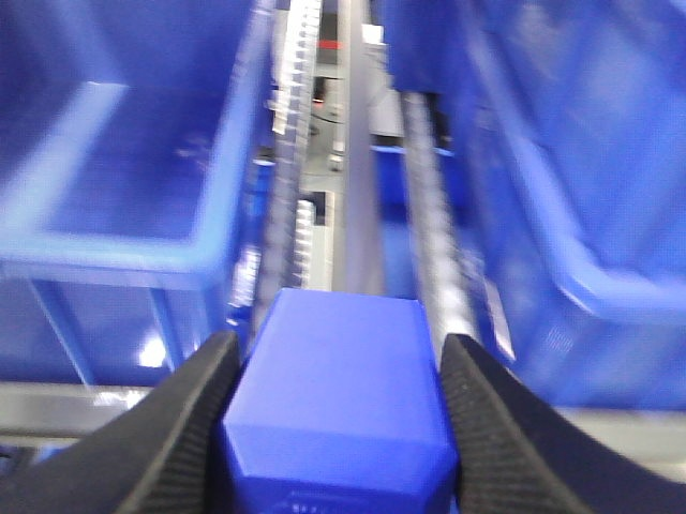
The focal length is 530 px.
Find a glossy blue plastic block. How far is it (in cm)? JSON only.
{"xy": [337, 425], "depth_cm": 8.4}
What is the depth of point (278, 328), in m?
0.116
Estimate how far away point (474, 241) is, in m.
0.551
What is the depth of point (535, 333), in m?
0.398
